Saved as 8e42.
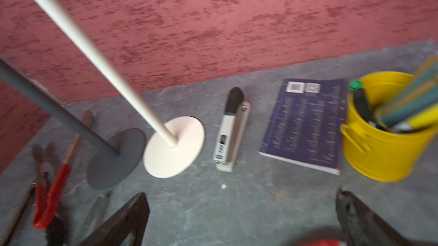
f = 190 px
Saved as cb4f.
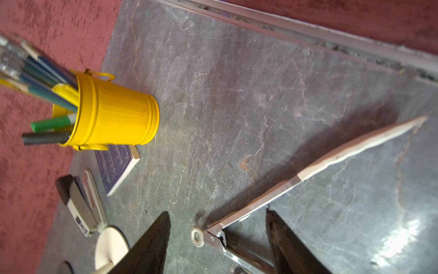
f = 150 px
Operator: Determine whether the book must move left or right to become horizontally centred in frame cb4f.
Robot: right
